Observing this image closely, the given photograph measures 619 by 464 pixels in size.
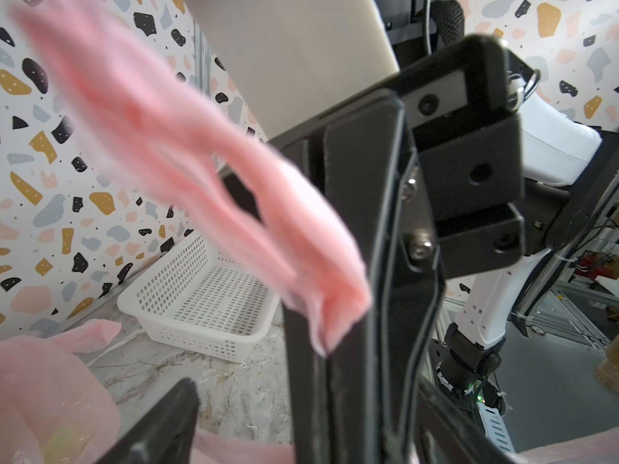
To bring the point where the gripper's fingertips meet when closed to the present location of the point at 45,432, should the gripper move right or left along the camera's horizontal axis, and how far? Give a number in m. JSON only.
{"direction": "left", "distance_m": 0.255}

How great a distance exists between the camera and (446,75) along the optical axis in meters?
0.074

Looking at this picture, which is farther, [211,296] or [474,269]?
[211,296]

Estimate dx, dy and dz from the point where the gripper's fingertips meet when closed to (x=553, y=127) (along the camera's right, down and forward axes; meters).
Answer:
(0.223, -0.142, 0.151)

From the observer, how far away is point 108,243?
0.573 metres

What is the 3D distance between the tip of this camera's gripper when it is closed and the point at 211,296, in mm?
574

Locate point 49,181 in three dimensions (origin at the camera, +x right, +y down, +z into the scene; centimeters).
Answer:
(-44.7, -8.1, 43.6)

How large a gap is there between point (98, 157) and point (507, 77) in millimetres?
658

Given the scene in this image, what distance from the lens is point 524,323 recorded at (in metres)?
0.740

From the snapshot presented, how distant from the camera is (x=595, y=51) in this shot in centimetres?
62.3

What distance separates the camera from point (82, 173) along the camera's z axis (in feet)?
1.604

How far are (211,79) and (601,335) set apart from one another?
134.5 centimetres

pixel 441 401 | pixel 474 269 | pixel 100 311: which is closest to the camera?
pixel 441 401

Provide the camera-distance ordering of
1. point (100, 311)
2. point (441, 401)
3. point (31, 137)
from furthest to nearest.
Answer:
point (100, 311)
point (31, 137)
point (441, 401)

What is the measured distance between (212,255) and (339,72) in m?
0.701

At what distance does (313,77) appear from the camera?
8.3cm

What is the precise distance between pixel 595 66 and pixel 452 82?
2.922 ft

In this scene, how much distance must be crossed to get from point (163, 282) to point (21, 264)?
8.48 inches

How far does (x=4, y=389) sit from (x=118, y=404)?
181 millimetres

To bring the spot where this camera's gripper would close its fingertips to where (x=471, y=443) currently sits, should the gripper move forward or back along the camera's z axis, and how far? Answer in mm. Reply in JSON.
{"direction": "back", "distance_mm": 32}

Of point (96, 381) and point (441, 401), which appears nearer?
point (441, 401)

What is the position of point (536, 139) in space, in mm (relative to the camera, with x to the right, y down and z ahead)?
(204, -78, 243)

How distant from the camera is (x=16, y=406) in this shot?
0.237 m

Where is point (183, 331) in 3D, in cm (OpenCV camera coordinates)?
(-20.6, 15.3, 41.3)

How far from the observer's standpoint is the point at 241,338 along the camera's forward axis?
412mm

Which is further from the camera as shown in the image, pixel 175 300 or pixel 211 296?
pixel 211 296

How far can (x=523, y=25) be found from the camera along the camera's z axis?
2.070 feet
